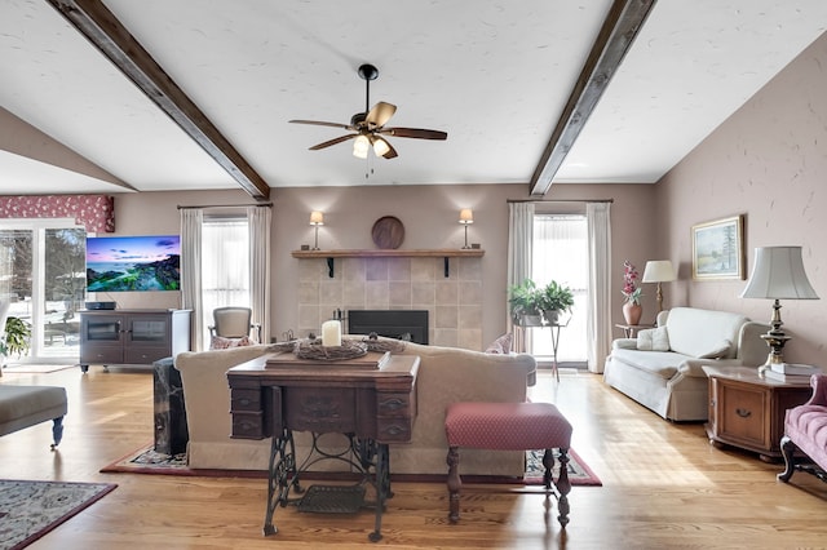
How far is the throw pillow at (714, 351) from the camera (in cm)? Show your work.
Edge pixels: (698, 355), (731, 351)
Physical size ≈ 27.9 cm
Size in pixels = √((731 − 698)² + (355 − 351)²) = 33 px
Focal length ≈ 430 px
Distance from the camera = focal length × physical size / size in pixels = 430 × 27.9 / 33 = 363.5 cm
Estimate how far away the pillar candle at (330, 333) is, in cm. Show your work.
Edge pixels: (331, 319), (331, 347)
Physical size ≈ 13.0 cm
Size in pixels = 347 − 319 = 28 px
Distance from the camera = focal length × physical size / size in pixels = 430 × 13.0 / 28 = 199.6 cm
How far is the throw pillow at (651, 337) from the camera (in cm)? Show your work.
Edge pixels: (636, 339), (668, 339)
Physical size ≈ 34.8 cm
Size in pixels = 668 − 636 = 32 px
Distance from the camera = focal length × physical size / size in pixels = 430 × 34.8 / 32 = 467.6 cm
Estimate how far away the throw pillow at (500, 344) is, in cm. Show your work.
Edge pixels: (485, 351), (510, 351)
Physical size ≈ 17.1 cm
Size in pixels = 510 − 485 = 25 px
Distance from the camera = focal length × physical size / size in pixels = 430 × 17.1 / 25 = 294.1 cm
